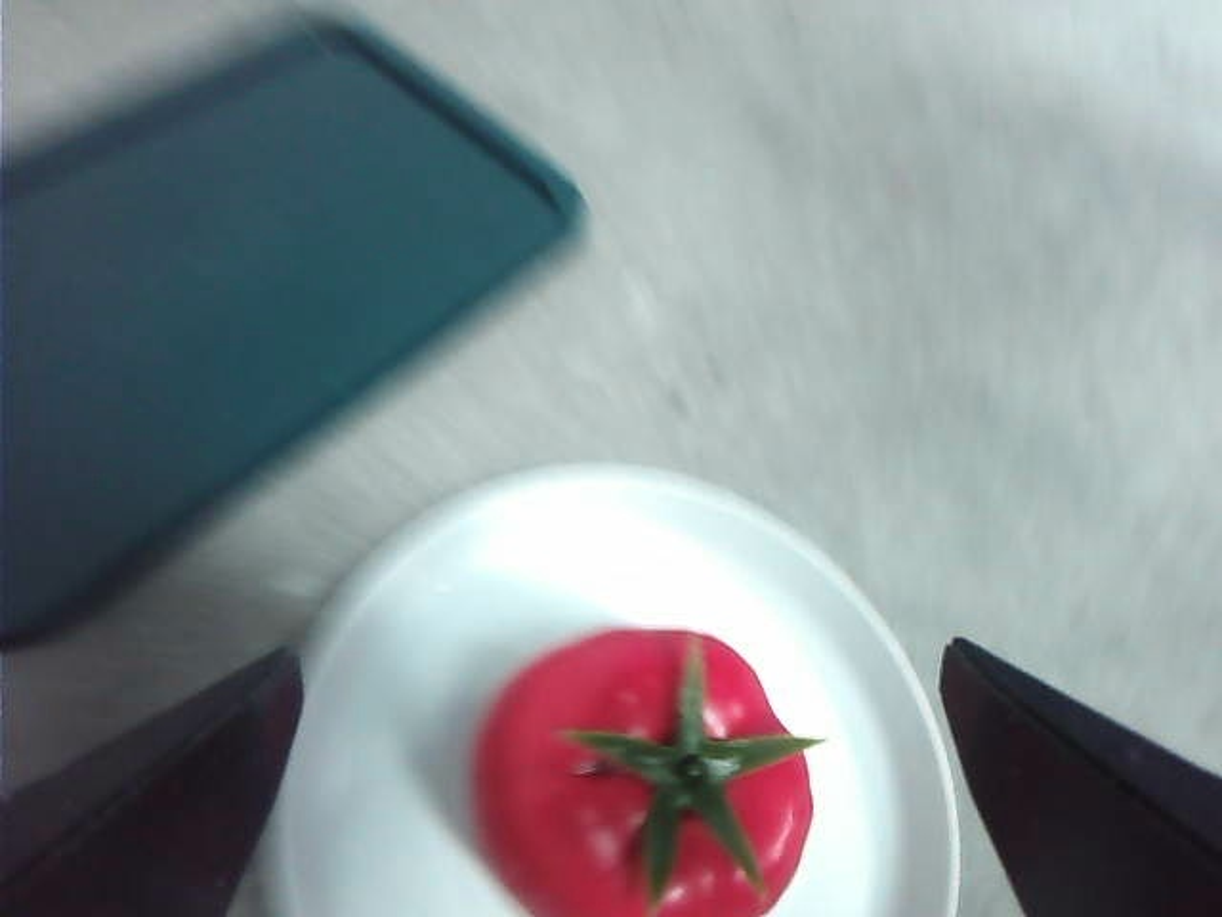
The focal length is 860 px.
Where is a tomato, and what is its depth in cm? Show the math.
Location: (642, 782)
Endpoints: (474, 773), (806, 773)
Apparent size = 806 − 474 = 332 px
Actual size ≈ 8.0 cm
Distance from the camera = focal length × actual size ÷ apparent size = 860 × 8.0 ÷ 332 = 20.7 cm
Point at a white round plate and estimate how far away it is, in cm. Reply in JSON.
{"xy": [548, 554], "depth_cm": 28.4}
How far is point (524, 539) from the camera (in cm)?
28.3
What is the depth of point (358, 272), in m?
0.331
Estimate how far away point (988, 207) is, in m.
0.438
